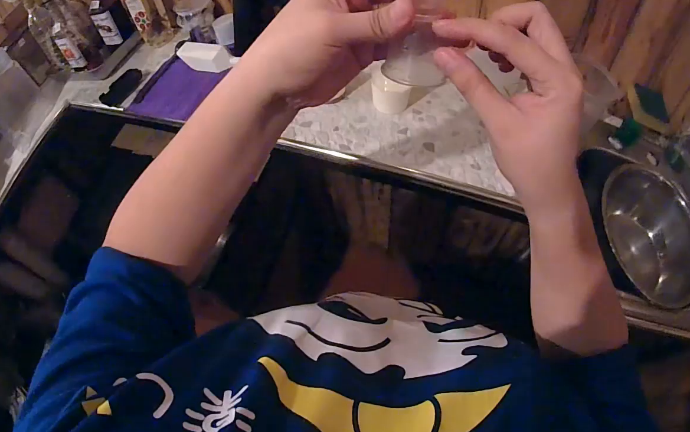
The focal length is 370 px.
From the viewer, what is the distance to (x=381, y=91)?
0.565 meters

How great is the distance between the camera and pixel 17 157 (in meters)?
0.590

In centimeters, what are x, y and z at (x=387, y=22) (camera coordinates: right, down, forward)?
(2.5, -10.7, 18.0)

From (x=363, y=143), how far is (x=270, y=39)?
375 mm

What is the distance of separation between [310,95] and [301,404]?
188 millimetres

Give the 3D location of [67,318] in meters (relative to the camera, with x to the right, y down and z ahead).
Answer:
(-0.185, 0.069, 0.185)

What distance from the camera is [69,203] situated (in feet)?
2.833

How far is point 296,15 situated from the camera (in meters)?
0.185

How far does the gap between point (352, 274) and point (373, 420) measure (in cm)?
154.0

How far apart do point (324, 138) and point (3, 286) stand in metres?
1.089

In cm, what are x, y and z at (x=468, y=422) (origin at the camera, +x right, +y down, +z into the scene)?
(8.0, 12.8, 19.2)

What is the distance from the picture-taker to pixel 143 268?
25.8 cm

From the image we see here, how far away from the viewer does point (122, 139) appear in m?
0.914

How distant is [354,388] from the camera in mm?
212

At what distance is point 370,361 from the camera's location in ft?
0.785

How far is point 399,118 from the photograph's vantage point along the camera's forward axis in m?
0.581
